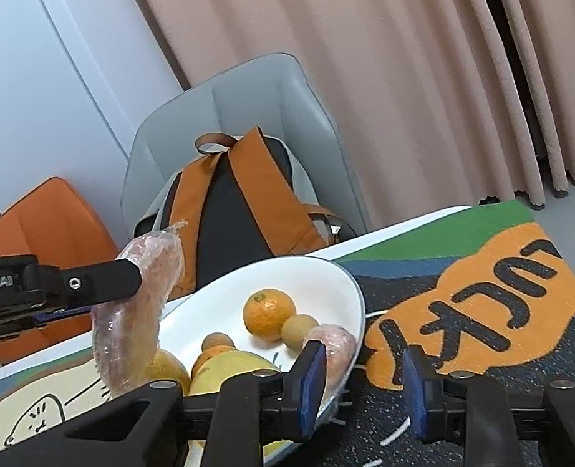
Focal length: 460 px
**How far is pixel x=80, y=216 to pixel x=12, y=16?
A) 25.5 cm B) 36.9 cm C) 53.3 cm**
C

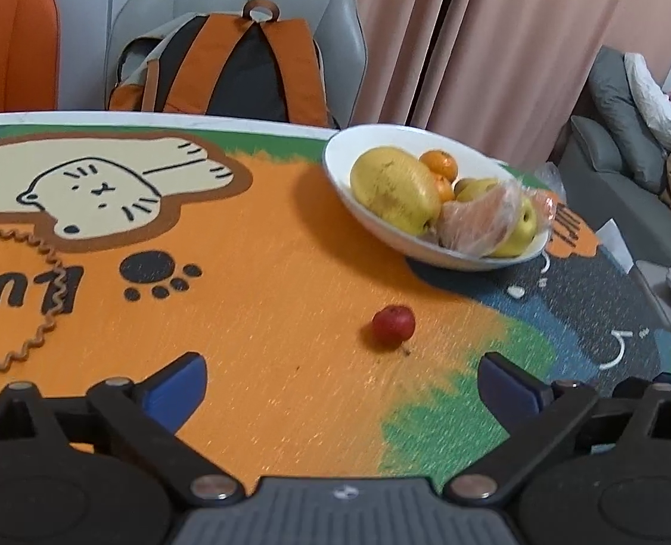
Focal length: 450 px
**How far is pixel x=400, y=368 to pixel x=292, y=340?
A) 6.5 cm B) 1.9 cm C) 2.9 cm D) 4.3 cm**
A

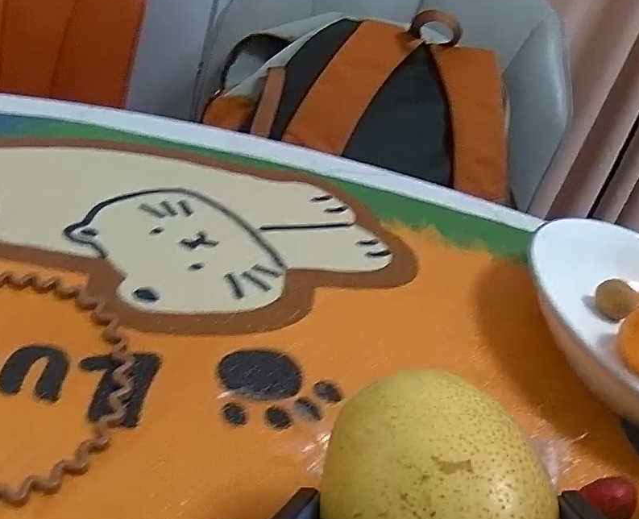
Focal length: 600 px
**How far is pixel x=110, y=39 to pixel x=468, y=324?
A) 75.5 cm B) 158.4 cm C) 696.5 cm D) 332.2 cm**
A

